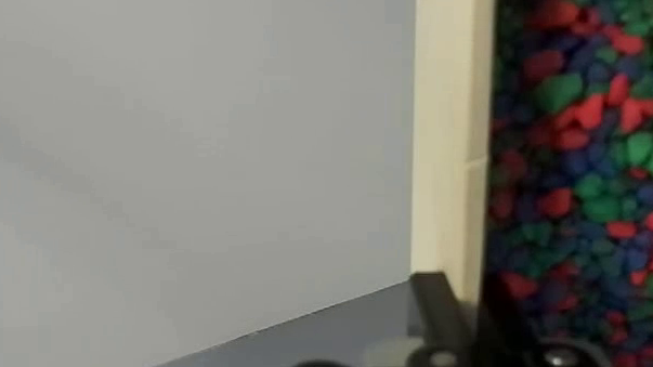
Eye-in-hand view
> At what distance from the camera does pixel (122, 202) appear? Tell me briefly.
Roughly 0.506 meters.
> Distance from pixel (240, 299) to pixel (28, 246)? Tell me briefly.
0.154 meters or so.
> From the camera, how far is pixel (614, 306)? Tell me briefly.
0.216 meters.
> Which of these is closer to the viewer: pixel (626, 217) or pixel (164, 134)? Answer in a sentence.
Pixel (626, 217) sits closer.
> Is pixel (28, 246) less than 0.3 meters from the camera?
no
